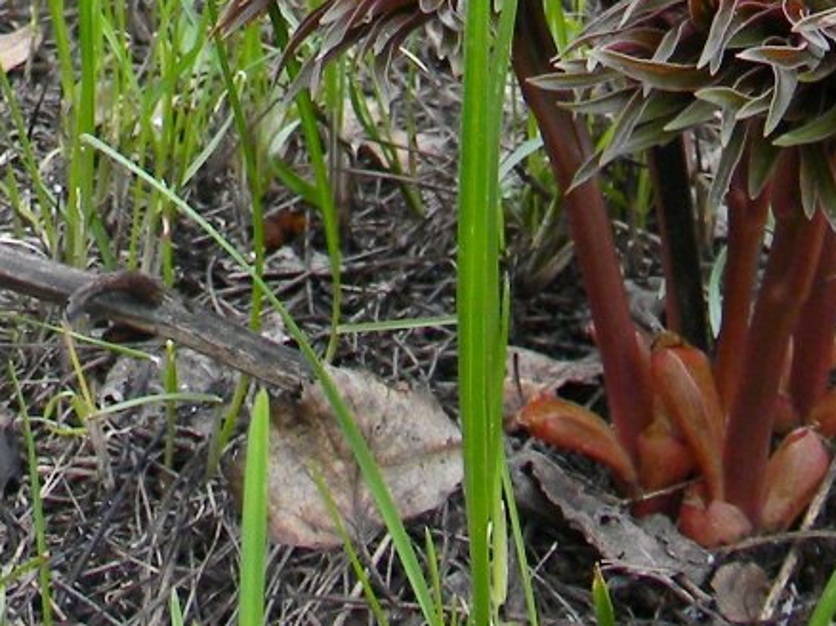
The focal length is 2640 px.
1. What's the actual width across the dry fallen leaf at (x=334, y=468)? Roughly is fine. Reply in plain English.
I'd estimate 33mm.
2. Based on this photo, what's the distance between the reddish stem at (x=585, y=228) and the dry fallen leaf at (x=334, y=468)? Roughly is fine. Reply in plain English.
Looks like 73mm.
